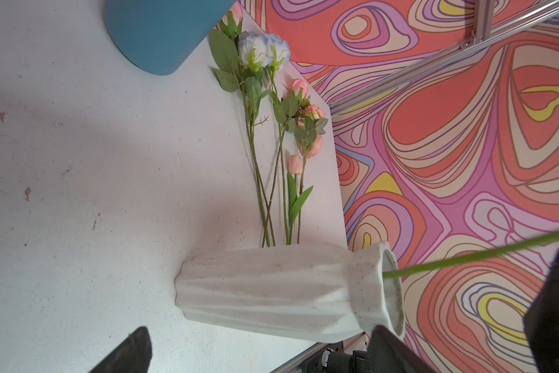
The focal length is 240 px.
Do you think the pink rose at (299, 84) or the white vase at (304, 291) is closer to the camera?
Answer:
The white vase is the nearer one.
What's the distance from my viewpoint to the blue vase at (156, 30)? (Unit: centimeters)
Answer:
Approximately 26.1 centimeters.
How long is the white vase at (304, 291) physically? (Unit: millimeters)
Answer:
Looks like 239 millimeters.
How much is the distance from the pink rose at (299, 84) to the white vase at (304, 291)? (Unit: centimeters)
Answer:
58.9 centimeters or so.
